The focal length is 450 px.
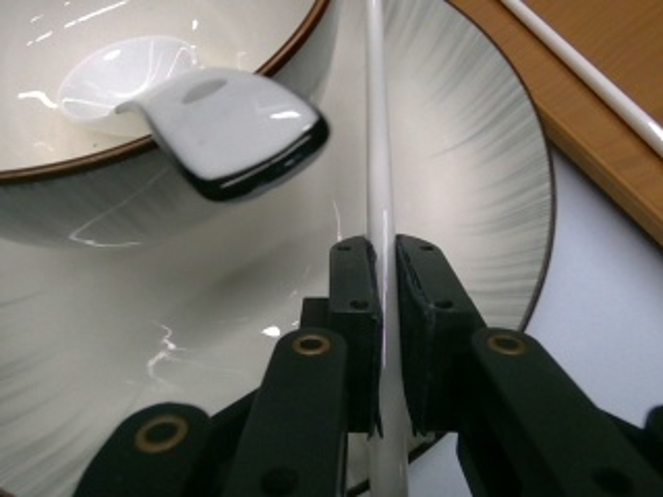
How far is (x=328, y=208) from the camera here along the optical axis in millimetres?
142

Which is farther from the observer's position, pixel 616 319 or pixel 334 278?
pixel 616 319

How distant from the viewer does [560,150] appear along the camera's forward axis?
155mm

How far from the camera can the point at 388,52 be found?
0.158 meters

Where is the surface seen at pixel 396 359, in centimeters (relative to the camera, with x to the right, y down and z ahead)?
(1.3, 2.2, 8.9)

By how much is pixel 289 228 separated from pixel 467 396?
81mm

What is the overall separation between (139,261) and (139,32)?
7.3 cm

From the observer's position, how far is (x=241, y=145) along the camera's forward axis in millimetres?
51

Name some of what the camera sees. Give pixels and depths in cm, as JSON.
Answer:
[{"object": "white chopstick", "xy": [376, 156], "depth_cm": 12.3}, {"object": "white spoon", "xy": [228, 129], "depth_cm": 5.3}]

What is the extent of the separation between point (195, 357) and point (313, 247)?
46mm

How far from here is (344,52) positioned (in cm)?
16.2

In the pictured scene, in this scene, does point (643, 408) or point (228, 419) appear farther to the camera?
point (643, 408)

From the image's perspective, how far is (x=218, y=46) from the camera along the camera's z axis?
146mm

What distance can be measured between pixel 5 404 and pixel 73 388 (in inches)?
0.59

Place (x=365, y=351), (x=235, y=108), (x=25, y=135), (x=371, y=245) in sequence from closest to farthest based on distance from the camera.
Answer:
(x=235, y=108) < (x=365, y=351) < (x=371, y=245) < (x=25, y=135)

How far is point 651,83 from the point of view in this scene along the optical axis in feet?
0.537

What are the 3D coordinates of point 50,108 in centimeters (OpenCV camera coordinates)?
(-8.2, -4.1, 13.0)

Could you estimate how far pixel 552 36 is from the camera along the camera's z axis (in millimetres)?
170
